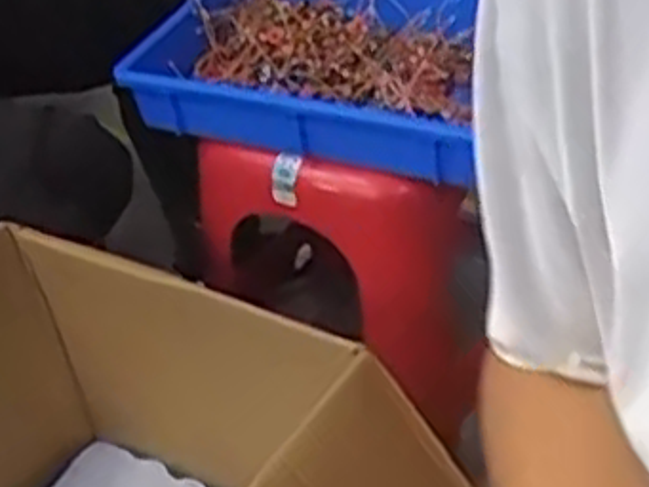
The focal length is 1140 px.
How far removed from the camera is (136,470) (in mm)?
1419

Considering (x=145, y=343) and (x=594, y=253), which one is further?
(x=145, y=343)

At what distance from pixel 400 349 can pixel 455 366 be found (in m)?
0.106

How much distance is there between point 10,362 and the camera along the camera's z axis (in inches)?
50.99

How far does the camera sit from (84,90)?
165.1 centimetres

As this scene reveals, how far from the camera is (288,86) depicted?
53.42 inches

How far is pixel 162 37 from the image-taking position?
4.516ft

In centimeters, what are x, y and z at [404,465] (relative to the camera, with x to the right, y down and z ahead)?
(7.4, 20.4, 104.9)

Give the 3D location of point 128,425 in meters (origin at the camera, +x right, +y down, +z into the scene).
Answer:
(-0.241, 0.224, 1.417)

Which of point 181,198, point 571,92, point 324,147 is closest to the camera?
point 571,92

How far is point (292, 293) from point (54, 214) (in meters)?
0.601

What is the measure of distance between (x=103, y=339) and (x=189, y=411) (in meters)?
0.150

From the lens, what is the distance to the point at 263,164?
4.297ft

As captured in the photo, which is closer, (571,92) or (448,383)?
(571,92)

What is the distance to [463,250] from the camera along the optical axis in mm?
1316

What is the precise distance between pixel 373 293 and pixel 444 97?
0.233m

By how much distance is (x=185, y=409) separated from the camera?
4.688ft

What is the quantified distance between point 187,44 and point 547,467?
40.72 inches

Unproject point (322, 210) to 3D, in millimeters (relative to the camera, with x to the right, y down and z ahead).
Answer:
(-2, -37, 1269)

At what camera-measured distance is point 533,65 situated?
0.329 metres

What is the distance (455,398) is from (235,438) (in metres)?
0.287

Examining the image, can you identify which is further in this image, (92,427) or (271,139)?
(92,427)

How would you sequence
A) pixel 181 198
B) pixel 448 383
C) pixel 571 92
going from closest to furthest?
pixel 571 92
pixel 448 383
pixel 181 198
